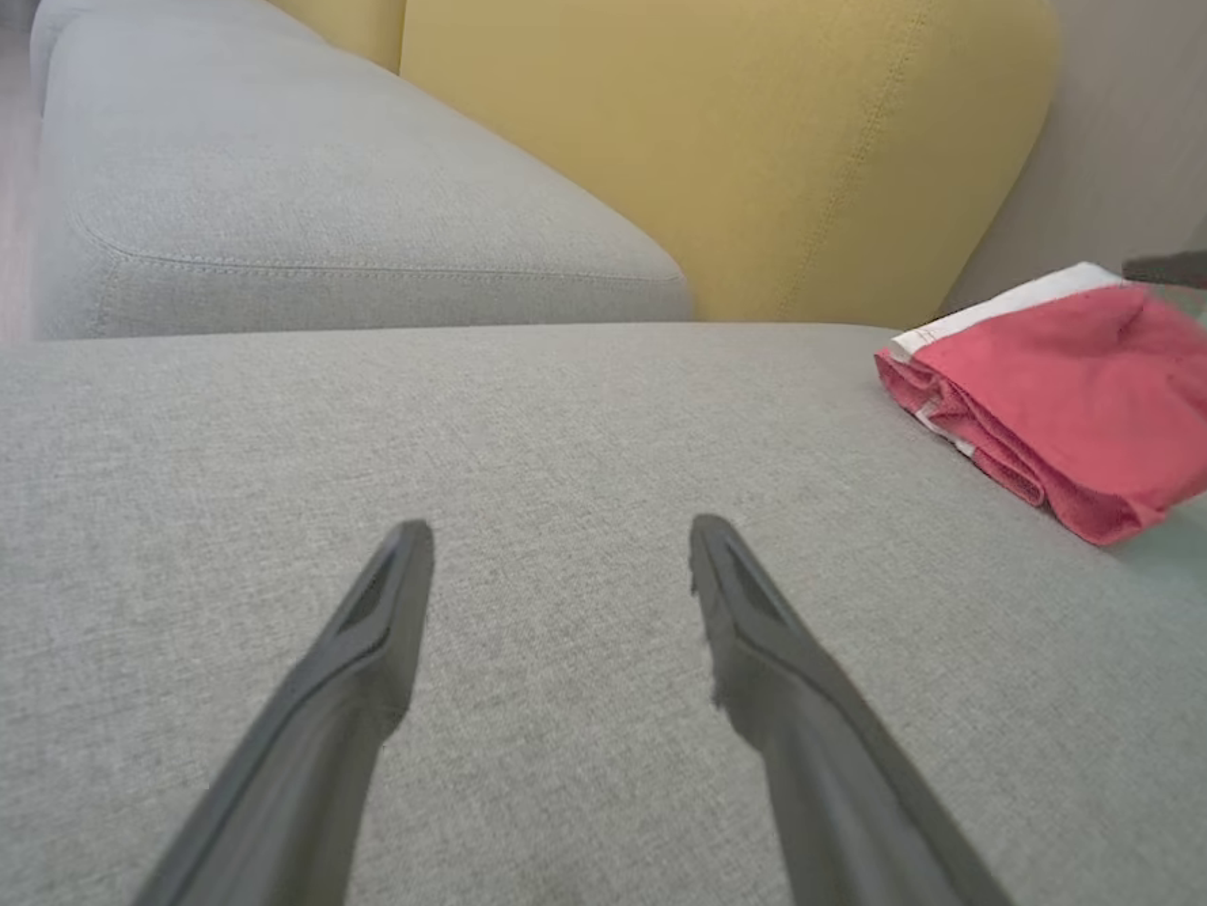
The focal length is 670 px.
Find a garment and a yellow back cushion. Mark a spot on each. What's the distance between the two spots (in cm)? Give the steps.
Garment: at (1085, 400), depth ≈ 32.4 cm
Yellow back cushion: at (721, 128), depth ≈ 69.3 cm
Offset across the image ≈ 34.4 cm
Depth offset = 69.3 − 32.4 = 36.9 cm
Straight-line distance = √(offset across the image² + depth offset²) = √(34.4² + 36.9²) = 50.4 cm
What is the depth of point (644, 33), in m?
0.770
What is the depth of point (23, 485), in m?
0.177
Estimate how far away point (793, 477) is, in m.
0.274
